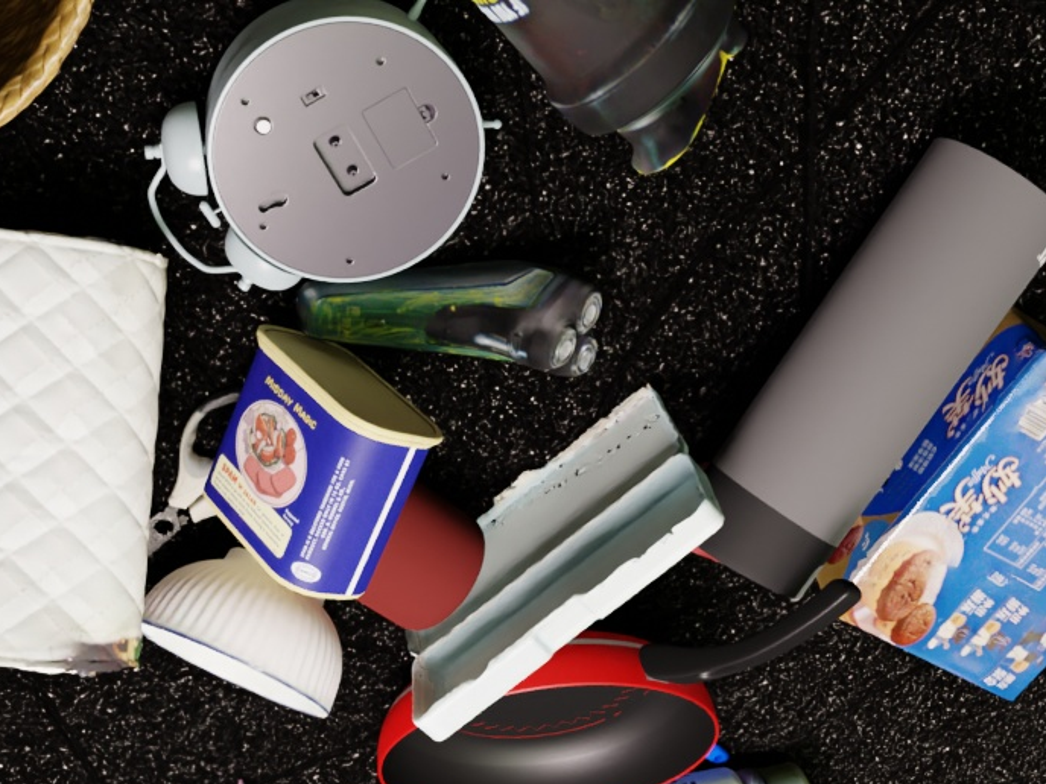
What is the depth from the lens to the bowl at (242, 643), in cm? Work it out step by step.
Edge pixels: (148, 593), (339, 688)
Actual size parallel to the image plane ≈ 11.7 cm
Size in the image = √((339 - 148)² + (688 - 593)²) = 213 px
Focal length ≈ 1400 px
Depth = focal length · actual size / size in the image = 1400 · 11.7 / 213 = 76.9 cm
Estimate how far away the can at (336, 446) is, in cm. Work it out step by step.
Edge pixels: (361, 361), (259, 562)
Actual size parallel to the image plane ≈ 11.1 cm
Size in the image = √((361 - 259)² + (562 - 361)²) = 225 px
Depth = focal length · actual size / size in the image = 1400 · 11.1 / 225 = 69.1 cm
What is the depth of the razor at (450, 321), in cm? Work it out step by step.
Edge pixels: (296, 293), (596, 339)
Actual size parallel to the image plane ≈ 15.1 cm
Size in the image = √((596 - 296)² + (339 - 293)²) = 304 px
Depth = focal length · actual size / size in the image = 1400 · 15.1 / 304 = 69.5 cm
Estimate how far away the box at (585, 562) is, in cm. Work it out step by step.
Edge pixels: (410, 692), (701, 471)
Actual size parallel to the image plane ≈ 19.9 cm
Size in the image = √((701 - 410)² + (692 - 471)²) = 365 px
Depth = focal length · actual size / size in the image = 1400 · 19.9 / 365 = 76.3 cm
